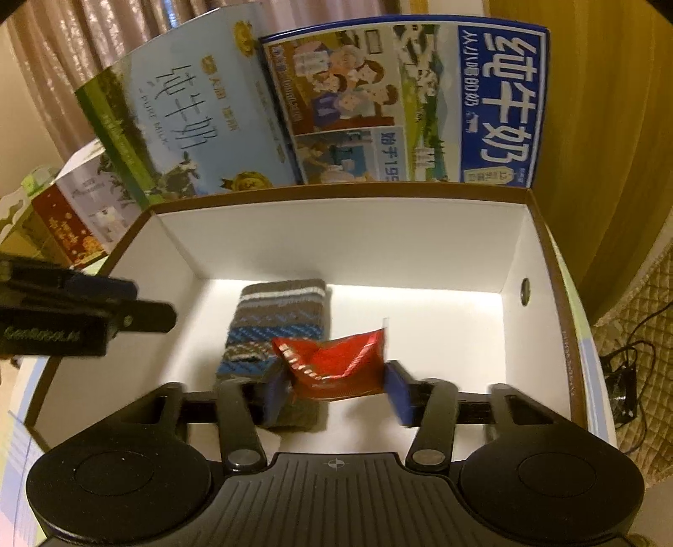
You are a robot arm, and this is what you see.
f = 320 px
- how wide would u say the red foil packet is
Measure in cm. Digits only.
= 2.7
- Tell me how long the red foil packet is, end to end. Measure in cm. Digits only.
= 4.0
